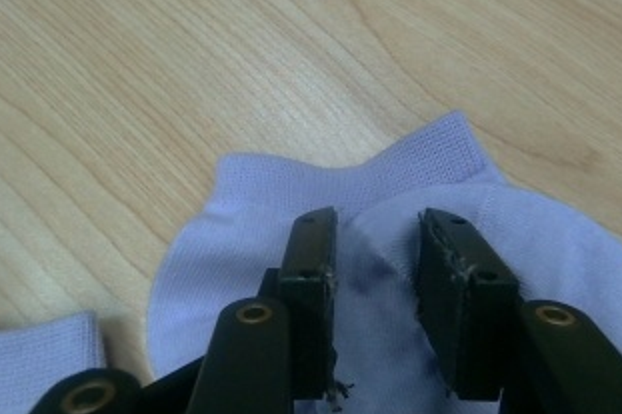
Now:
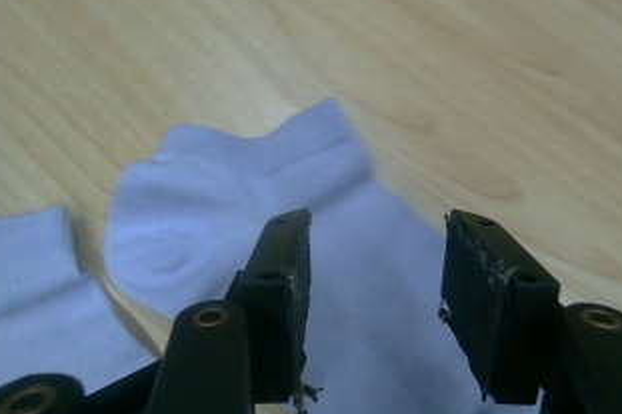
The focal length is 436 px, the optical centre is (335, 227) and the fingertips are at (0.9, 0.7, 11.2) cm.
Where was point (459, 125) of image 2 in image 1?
out of view
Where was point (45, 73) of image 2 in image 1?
[60, 109]
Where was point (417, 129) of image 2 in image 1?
[572, 165]
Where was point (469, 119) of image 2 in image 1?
out of view
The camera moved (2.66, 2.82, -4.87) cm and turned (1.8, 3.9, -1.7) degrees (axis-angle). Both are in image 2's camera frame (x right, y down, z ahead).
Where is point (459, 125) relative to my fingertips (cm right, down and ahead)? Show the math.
In image 1: out of view, so can't triangulate
Estimated depth ≈ 18.0 cm
Right of the camera = (x − centre x) × depth / focal length = (459 − 335) × 18.0 / 436 = 5.1 cm
Down from the camera = (y − centre y) × depth / focal length = (125 − 227) × 18.0 / 436 = -4.2 cm
Offset = (right, down, depth) − fingertips = (5.1, -4.2, 18.0) − (0.9, 0.7, 11.2) = (4.2, -4.9, 6.8) cm
Would closing now pinch that exact spot? no
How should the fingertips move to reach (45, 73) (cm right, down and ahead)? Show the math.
In image 1: (60, 109)
Lens distortion: small
With the camera's turn undone = (60, 109) rotated by (-1.8, -3.9, 1.7) degrees = (23, 110)
Parallax in y = 110 − 73 = 37 px
Pixels from centre = 110 − 227 = -117 px
Depth = (focal length × move down − pixels from centre × move ahead) / parallax = (436 × 2.82 − (-117) × (-4.87)) / 37 = (1229.52 − 569.79) / 37 = 659.73 / 37 = 17.8 cm
Right of the camera ≈ -12.0 cm
Down from the camera ≈ -6.4 cm
Offset = (right, down, depth) − fingertips = (-12.0, -6.4, 17.8) − (0.9, 0.7, 11.2) = (-12.9, -7.1, 6.6) cm
Would closing now pinch that exact spot? no
